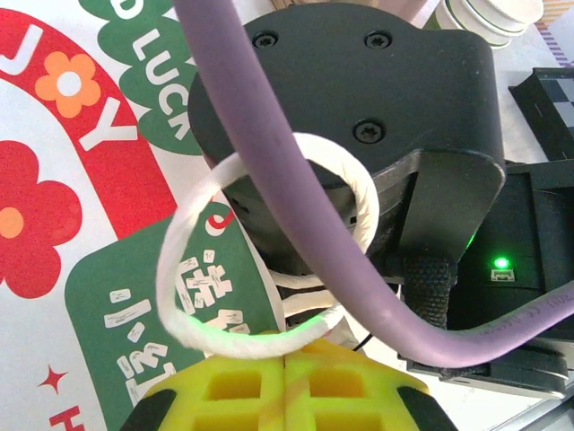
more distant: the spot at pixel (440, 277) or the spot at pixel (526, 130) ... the spot at pixel (526, 130)
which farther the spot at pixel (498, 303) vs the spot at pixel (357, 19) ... the spot at pixel (498, 303)
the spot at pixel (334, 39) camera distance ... 3.1 in
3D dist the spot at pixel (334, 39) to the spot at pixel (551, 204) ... 4.0 in
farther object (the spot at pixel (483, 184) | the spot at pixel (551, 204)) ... the spot at pixel (551, 204)
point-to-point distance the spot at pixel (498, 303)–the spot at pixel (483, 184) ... 2.9 in
